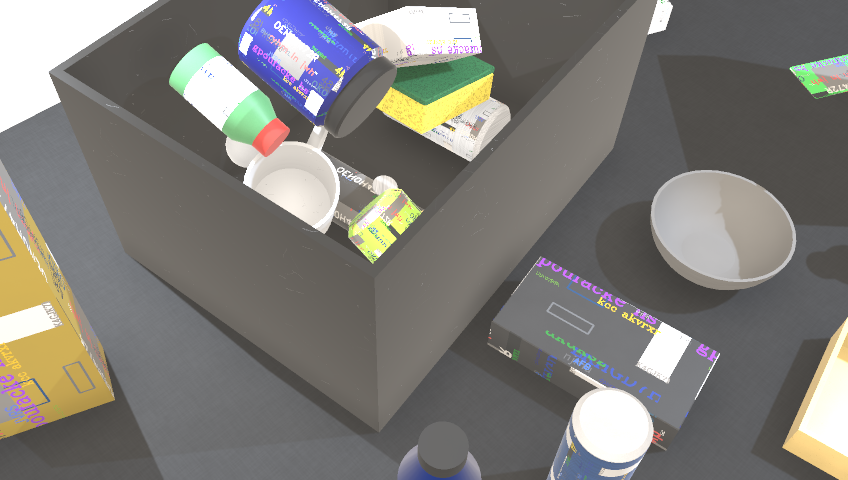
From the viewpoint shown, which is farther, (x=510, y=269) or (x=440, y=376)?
(x=510, y=269)

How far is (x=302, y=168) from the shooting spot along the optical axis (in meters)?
0.756

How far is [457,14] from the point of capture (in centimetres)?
73.6

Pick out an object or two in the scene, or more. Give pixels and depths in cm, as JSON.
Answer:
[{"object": "box", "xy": [601, 345], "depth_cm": 69.0}, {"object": "sponge", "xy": [437, 92], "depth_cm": 74.5}]

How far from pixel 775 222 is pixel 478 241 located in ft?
1.043

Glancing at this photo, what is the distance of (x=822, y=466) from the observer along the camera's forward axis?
26.29 inches

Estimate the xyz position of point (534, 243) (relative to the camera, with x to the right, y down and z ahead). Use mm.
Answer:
(106, 3, 800)

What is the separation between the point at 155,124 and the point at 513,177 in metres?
0.313

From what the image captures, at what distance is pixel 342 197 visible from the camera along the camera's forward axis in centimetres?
76.3

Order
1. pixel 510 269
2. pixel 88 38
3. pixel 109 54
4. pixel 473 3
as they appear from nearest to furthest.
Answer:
pixel 109 54
pixel 510 269
pixel 473 3
pixel 88 38

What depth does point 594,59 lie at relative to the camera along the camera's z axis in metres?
0.661

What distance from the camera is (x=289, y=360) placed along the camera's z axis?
2.287 feet

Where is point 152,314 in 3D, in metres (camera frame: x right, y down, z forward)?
(-0.240, 0.066, 0.741)

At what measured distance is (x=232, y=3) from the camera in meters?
0.722

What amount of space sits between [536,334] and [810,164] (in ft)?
1.290

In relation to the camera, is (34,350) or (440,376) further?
(440,376)

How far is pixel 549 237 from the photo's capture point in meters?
0.806

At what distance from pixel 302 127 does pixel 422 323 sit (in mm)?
335
